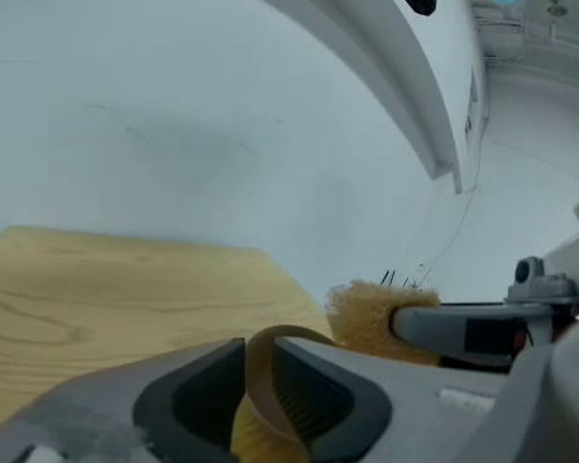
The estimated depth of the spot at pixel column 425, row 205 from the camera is 1.359 meters.
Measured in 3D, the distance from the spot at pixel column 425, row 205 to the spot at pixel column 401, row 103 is 0.939 meters.
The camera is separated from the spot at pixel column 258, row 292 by 0.304 meters.
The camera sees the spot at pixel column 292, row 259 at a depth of 0.634 meters.
